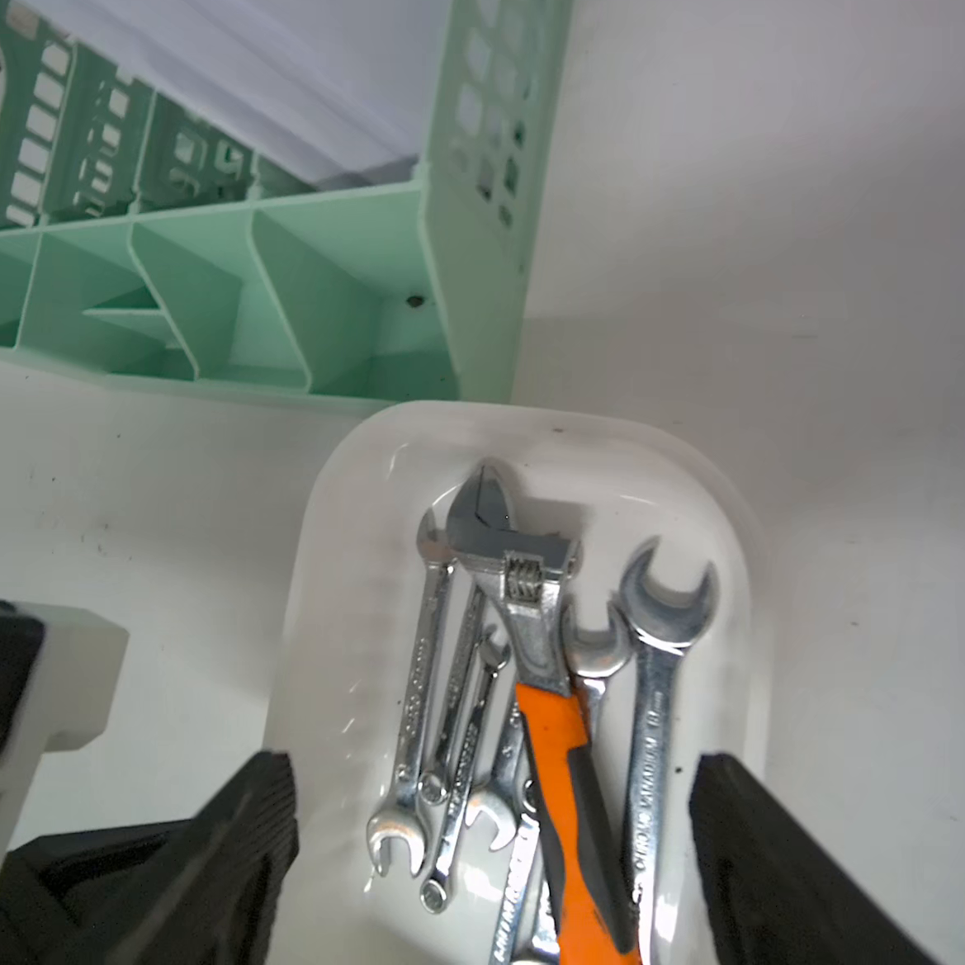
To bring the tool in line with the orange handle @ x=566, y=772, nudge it right.
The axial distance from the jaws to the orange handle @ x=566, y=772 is 3.1 inches.
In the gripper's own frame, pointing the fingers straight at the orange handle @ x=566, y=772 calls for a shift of 1.3 inches to the right and 4.0 inches down.
